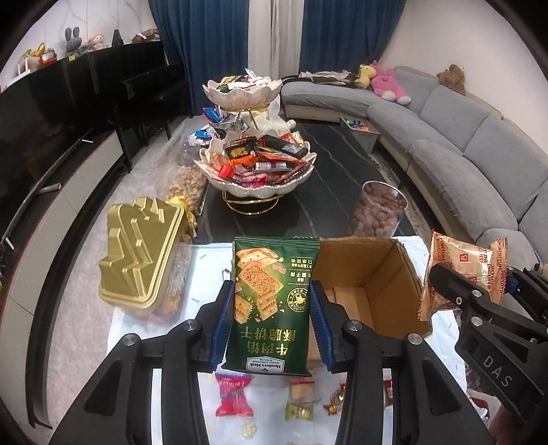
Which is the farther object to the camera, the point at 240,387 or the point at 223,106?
the point at 223,106

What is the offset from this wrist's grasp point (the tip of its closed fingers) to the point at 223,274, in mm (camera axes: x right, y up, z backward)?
(-92, -45, -261)

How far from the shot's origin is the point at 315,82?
1.540 metres

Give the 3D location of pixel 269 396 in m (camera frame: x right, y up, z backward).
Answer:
(-0.003, -0.253, -0.254)

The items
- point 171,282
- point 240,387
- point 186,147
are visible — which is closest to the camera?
point 240,387

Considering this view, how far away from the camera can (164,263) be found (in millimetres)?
292

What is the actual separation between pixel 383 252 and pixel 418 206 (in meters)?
1.197

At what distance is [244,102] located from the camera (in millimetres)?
400

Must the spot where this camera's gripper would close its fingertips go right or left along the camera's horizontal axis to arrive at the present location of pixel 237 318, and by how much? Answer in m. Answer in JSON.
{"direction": "left", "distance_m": 0.018}

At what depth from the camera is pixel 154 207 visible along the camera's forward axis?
317 mm

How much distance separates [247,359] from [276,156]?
0.412 metres

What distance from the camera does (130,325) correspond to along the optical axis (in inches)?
12.10

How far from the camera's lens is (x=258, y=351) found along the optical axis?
0.101 meters

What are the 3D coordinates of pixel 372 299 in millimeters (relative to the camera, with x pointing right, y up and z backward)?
(183, -121, -338)

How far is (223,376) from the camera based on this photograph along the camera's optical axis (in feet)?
0.860

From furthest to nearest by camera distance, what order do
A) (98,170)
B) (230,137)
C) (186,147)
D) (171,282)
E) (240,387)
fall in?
(98,170), (230,137), (186,147), (171,282), (240,387)

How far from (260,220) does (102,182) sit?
1.294 metres

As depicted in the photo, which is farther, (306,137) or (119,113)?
(119,113)

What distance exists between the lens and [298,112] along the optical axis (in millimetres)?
1588

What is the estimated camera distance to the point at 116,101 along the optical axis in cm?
96.3

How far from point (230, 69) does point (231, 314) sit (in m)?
2.530

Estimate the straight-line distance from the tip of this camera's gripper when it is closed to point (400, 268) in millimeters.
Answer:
227

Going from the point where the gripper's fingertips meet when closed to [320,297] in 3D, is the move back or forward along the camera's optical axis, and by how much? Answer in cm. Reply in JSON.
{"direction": "back", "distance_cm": 3.2}

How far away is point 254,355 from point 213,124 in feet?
2.708

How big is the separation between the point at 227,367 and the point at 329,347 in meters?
0.066

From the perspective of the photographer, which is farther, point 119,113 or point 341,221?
point 119,113

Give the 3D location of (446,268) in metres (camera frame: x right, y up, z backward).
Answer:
(0.115, -0.024, -0.102)
